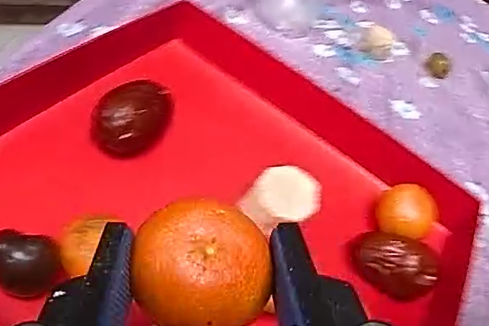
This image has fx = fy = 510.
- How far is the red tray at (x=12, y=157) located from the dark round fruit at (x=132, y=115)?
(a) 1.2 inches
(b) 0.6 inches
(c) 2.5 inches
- (c)
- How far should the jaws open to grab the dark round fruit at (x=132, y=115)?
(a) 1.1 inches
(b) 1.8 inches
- (b)
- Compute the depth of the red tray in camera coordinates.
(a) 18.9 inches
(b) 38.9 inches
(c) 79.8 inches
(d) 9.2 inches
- (d)
